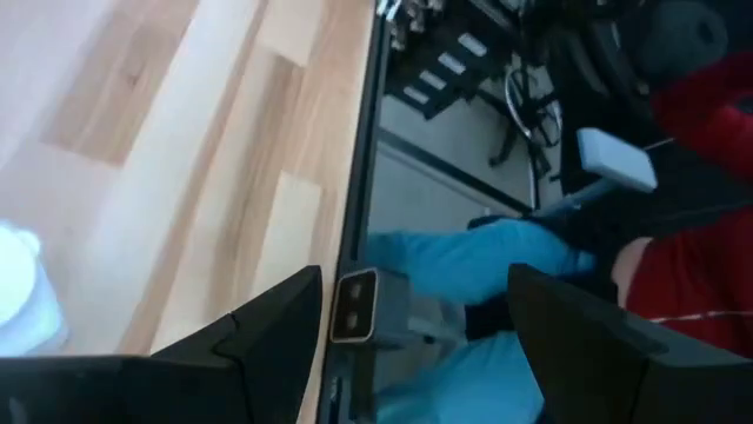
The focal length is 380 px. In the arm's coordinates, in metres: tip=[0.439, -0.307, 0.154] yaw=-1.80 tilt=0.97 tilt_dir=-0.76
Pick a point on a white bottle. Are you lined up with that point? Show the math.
White bottle: pixel (32, 323)
Where the gripper would land if lowered vertically: (242, 340)
Offset right in the picture ≈ -0.088 m
Offset up in the picture ≈ -0.009 m (measured in the arm's xy plane; from this camera angle, the point appears above the landing spot)
Picture right, in the arm's axes = (cos(yaw), sin(yaw)) = (cos(-1.80), sin(-1.80)) = (-0.227, -0.974)
Picture up, in the arm's axes = (-sin(yaw), cos(yaw)) = (0.974, -0.227)
Move = offset right · picture right + offset up · picture up = -0.088 · (-0.227, -0.974) + (-0.009) · (0.974, -0.227) = (0.011, 0.088) m
Target = tip + move = (0.439, -0.307) + (0.011, 0.088) = (0.450, -0.219) m
Distance to move = √(0.011² + 0.088²) = 0.089 m
Lined up (within 0.02 m)? 0.089 ≥ 0.02, so no
